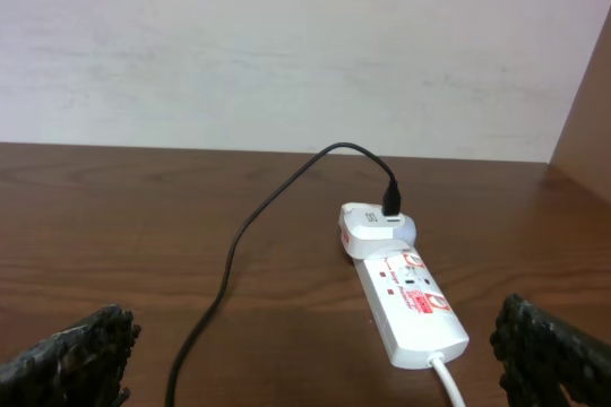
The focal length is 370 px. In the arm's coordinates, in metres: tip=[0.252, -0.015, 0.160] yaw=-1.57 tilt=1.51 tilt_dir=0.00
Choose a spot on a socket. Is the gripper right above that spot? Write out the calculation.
Socket: at (414, 300)
Spot straight below the gripper: below the image
Offset right in the image ≈ 0.102 m
Offset up in the image ≈ 0.168 m
Image right, in the arm's axes = (cos(yaw), sin(yaw)) = (cos(-1.57), sin(-1.57)) = (0.001, -1.000)
Image up, in the arm's axes = (-sin(yaw), cos(yaw)) = (1.000, 0.001)
Move = offset right · image right + offset up · image up = 0.102 · (0.001, -1.000) + 0.168 · (1.000, 0.001) = (0.168, -0.102) m
Goal = tip + move = (0.252, -0.015) + (0.168, -0.102) = (0.420, -0.117) m
Length of the move = √(0.168² + (-0.102)²) = 0.197 m
Lined up (within 0.02 m)? 0.197 ≥ 0.02, so no
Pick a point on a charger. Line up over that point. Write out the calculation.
Charger: at (373, 232)
Spot straight below the gripper: below the image
Offset right in the image ≈ 0.072 m
Offset up in the image ≈ 0.225 m
Image right, in the arm's axes = (cos(yaw), sin(yaw)) = (cos(-1.57), sin(-1.57)) = (0.001, -1.000)
Image up, in the arm's axes = (-sin(yaw), cos(yaw)) = (1.000, 0.001)
Move = offset right · image right + offset up · image up = 0.072 · (0.001, -1.000) + 0.225 · (1.000, 0.001) = (0.225, -0.072) m
Goal = tip + move = (0.252, -0.015) + (0.225, -0.072) = (0.477, -0.087) m
Length of the move = √(0.225² + (-0.072)²) = 0.236 m
Lined up before the move (within 0.02 m)? 0.236 ≥ 0.02, so no
